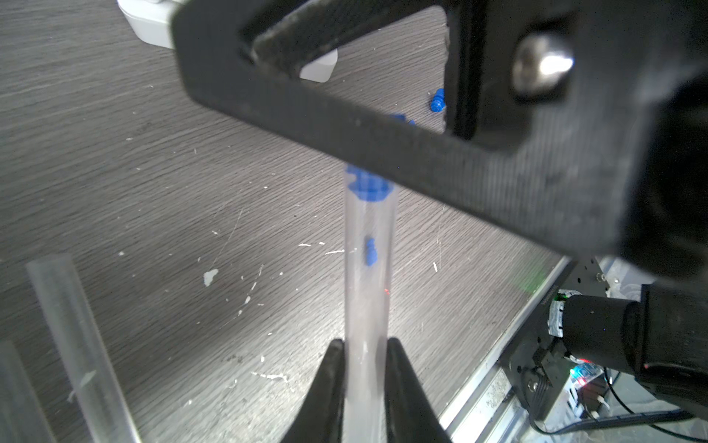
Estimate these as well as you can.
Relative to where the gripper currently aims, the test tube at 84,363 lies 14.9 centimetres to the left and 4.1 centimetres down.
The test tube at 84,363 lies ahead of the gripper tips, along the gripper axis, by 2.4 centimetres.
